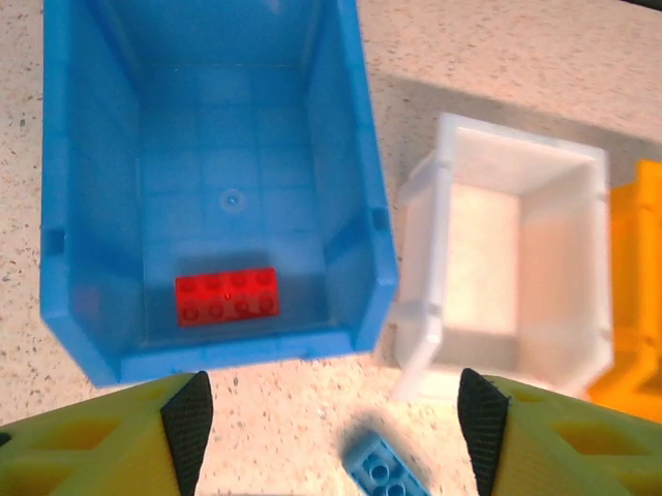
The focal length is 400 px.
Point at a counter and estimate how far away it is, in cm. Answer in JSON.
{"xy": [269, 413], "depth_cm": 27.1}
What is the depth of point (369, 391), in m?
0.287
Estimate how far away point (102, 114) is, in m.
0.219
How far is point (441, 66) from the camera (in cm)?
35.3
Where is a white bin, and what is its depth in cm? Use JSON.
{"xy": [414, 258], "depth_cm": 27.4}
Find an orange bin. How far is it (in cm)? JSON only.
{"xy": [631, 258], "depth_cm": 26.7}
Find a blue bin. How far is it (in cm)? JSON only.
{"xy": [72, 207], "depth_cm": 17.3}
